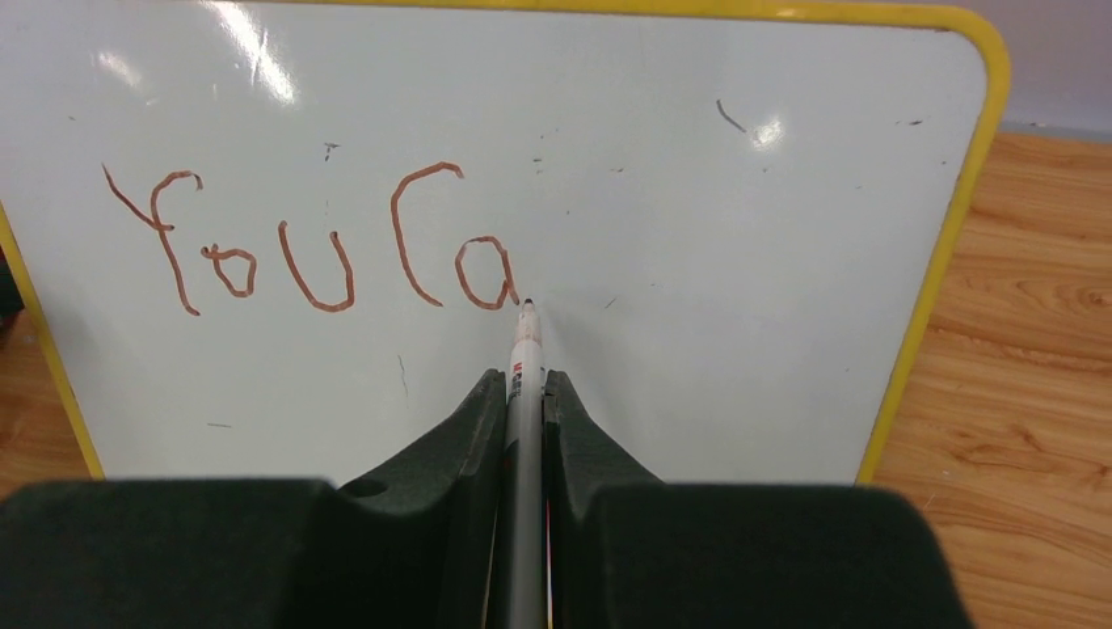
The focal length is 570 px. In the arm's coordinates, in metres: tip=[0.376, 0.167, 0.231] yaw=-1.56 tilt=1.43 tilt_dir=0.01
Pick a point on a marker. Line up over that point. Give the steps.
Marker: at (519, 523)
Going straight down, the gripper lands at: (560, 535)
Offset right in the picture: about 0.002 m
Offset up in the picture: about -0.042 m, ignoring height (the point only appears above the landing spot because of the viewpoint)
Picture right, in the arm's axes = (cos(yaw), sin(yaw)) = (cos(-1.56), sin(-1.56)) = (0.011, -1.000)
Picture up, in the arm's axes = (-sin(yaw), cos(yaw)) = (1.000, 0.011)
Move = offset right * picture right + offset up * picture up = 0.002 * (0.011, -1.000) + (-0.042) * (1.000, 0.011) = (-0.042, -0.002) m
Target = tip + move = (0.376, 0.167) + (-0.042, -0.002) = (0.334, 0.165) m
Length of the move = sqrt((-0.042)^2 + (-0.002)^2) = 0.042 m
Lined up before moving (within 0.02 m)? 0.042 >= 0.02, so no
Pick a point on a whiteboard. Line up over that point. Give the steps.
Whiteboard: at (720, 248)
Going straight down, the gripper lands at: (560, 535)
Offset right in the picture: about 0.063 m
Offset up in the picture: about 0.057 m
Picture right, in the arm's axes = (cos(yaw), sin(yaw)) = (cos(-1.56), sin(-1.56)) = (0.011, -1.000)
Picture up, in the arm's axes = (-sin(yaw), cos(yaw)) = (1.000, 0.011)
Move = offset right * picture right + offset up * picture up = 0.063 * (0.011, -1.000) + 0.057 * (1.000, 0.011) = (0.058, -0.062) m
Target = tip + move = (0.376, 0.167) + (0.058, -0.062) = (0.434, 0.105) m
Length of the move = sqrt(0.058^2 + (-0.062)^2) = 0.085 m
Lined up before moving (within 0.02 m)? 0.085 >= 0.02, so no
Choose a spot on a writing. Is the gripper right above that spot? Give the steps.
Writing: at (214, 254)
Going straight down, the gripper lands at: (560, 535)
Offset right in the picture: about -0.124 m
Offset up in the picture: about 0.069 m
Picture right, in the arm's axes = (cos(yaw), sin(yaw)) = (cos(-1.56), sin(-1.56)) = (0.011, -1.000)
Picture up, in the arm's axes = (-sin(yaw), cos(yaw)) = (1.000, 0.011)
Move = offset right * picture right + offset up * picture up = -0.124 * (0.011, -1.000) + 0.069 * (1.000, 0.011) = (0.068, 0.125) m
Target = tip + move = (0.376, 0.167) + (0.068, 0.125) = (0.444, 0.292) m
Length of the move = sqrt(0.068^2 + 0.125^2) = 0.142 m
Lined up (within 0.02 m)? 0.142 >= 0.02, so no
